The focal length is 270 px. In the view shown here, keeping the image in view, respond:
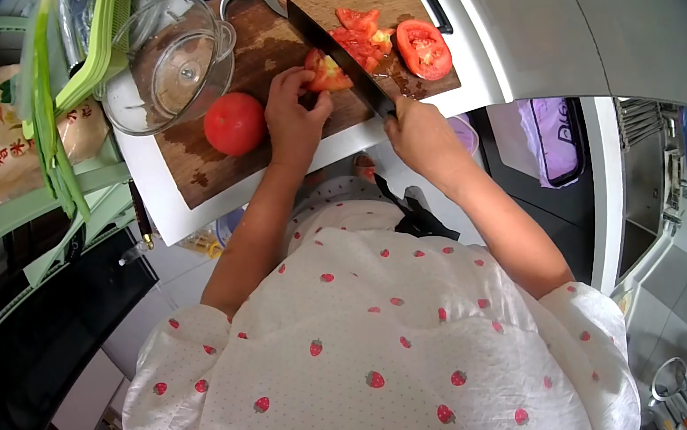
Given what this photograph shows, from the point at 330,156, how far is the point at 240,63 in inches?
7.53

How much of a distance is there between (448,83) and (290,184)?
0.265m

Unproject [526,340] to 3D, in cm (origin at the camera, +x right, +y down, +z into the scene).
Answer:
(12.5, 8.3, 14.1)

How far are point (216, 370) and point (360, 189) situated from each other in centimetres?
58.1

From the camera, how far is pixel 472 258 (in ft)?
0.724

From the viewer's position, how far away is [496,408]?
10.4 centimetres

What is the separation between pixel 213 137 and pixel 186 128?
78 mm

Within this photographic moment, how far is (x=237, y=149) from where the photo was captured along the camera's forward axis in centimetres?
32.1

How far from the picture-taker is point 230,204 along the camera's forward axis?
0.382 m

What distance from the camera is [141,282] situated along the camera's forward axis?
1164 millimetres

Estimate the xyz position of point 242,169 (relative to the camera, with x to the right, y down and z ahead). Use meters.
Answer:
(-0.143, -0.066, 0.365)

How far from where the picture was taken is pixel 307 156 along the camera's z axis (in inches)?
11.73

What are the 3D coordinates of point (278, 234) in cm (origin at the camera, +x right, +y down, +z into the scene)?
(-7.3, 2.1, 29.8)

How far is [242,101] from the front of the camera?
11.40 inches

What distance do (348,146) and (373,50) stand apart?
0.467 feet

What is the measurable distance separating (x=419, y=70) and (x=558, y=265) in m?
0.280

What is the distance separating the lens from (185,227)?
0.395 m

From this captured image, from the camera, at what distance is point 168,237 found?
40.8 cm
